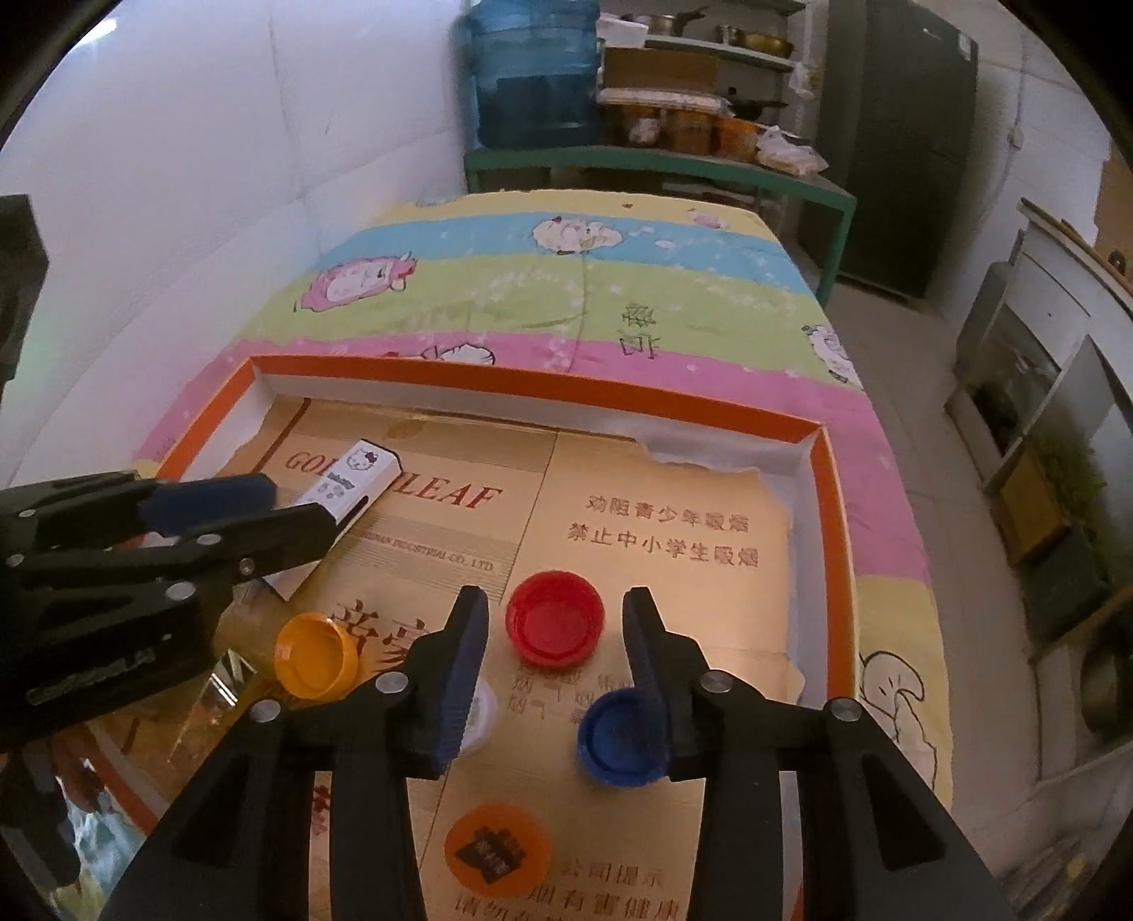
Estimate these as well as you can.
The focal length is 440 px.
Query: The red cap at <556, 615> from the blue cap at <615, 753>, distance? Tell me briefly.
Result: My estimate is 1.9 inches.
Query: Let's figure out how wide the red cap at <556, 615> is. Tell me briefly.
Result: The red cap at <556, 615>: about 1.2 inches.
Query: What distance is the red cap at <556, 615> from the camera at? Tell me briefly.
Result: Around 5.3 inches.
